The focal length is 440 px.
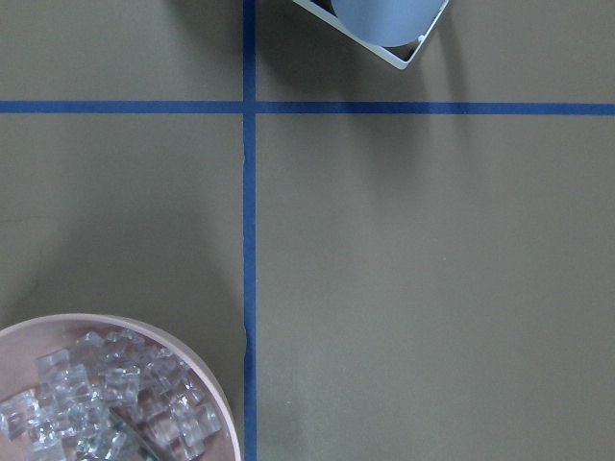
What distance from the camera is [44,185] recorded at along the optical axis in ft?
1.182

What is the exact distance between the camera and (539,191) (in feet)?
1.251

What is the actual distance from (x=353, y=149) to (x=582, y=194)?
0.667ft

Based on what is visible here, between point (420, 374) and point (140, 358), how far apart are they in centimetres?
22.6

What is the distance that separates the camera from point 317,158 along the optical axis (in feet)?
1.219

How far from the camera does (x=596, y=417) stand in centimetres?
38.4

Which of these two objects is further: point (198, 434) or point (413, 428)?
point (413, 428)

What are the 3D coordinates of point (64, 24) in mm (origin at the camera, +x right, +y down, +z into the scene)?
(-199, -167, 361)

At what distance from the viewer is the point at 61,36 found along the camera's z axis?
14.22 inches

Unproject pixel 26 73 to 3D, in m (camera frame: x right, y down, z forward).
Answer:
(-0.229, -0.127, 0.360)

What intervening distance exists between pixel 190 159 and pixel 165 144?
0.024 m

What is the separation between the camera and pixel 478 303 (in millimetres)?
379

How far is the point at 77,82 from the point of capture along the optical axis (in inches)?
14.24

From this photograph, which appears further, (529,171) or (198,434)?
(529,171)

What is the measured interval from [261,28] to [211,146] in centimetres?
10.7

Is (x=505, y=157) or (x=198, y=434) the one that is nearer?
(x=198, y=434)

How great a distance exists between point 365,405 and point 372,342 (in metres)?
0.054

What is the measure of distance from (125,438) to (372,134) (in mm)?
305

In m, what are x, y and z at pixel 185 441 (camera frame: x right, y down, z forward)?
(-0.094, 0.163, 0.340)

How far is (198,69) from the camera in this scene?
1.203 feet

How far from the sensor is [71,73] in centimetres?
36.1
